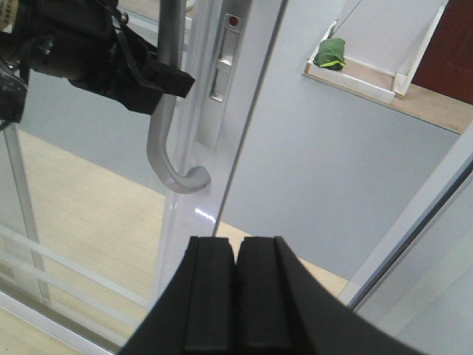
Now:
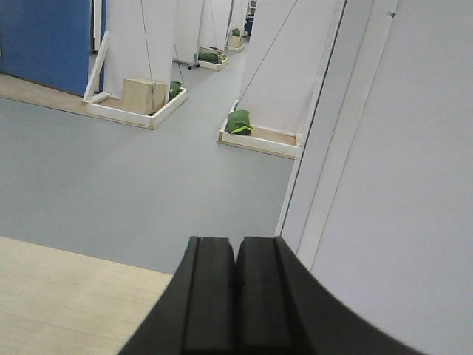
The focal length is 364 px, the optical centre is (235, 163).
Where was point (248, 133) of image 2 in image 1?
[340, 69]
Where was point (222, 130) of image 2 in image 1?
[310, 61]
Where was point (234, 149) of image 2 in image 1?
[320, 85]
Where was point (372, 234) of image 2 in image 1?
out of view
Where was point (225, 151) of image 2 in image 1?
[310, 87]
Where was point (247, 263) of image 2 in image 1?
on the gripper
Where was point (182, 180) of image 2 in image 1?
[258, 119]
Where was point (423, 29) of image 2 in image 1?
out of view
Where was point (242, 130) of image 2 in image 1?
[333, 65]
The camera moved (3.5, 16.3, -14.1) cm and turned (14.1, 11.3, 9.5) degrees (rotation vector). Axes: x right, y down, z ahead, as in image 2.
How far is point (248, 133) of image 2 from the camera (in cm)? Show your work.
In image 1: (340, 69)
Lens distortion: small
Corrected for the turn = (340, 69) rotated by (-14.1, -11.3, -9.5) degrees = (255, 153)
Shift in y = 153 − 133 = 20 px
Pixels from centre = 153 − 163 = -10 px
Depth = (focal length × move down − pixels from centre × move ahead) / shift = (364 × 16.3 − (-10) × (-14.1)) / 20 = (5933.2 − 141) / 20 = 5792.2 / 20 = 289.6 cm
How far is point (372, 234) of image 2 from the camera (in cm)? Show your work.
In image 1: out of view, so can't triangulate
Estimated depth ≈ 56.6 cm
